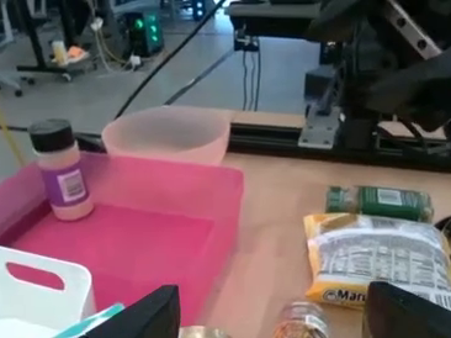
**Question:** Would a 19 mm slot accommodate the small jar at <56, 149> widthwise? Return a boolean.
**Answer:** False

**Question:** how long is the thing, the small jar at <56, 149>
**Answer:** Approximately 116 mm

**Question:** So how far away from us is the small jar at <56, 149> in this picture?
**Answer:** Approximately 431 mm

